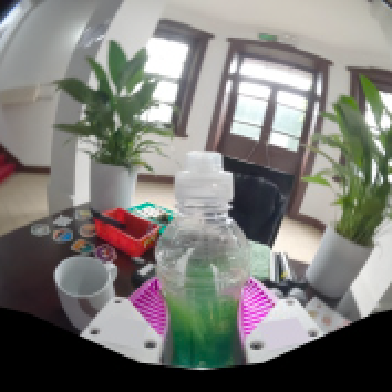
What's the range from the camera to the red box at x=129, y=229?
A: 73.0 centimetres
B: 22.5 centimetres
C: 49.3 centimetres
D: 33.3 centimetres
C
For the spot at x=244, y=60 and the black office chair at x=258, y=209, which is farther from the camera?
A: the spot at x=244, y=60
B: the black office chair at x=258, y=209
A
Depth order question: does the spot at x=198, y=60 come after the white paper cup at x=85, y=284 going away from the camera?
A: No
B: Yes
B
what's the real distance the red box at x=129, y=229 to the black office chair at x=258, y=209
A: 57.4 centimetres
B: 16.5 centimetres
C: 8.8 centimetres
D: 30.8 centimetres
A
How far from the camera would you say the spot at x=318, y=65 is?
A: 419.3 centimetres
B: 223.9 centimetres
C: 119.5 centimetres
B
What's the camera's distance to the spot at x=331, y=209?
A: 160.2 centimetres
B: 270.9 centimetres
B
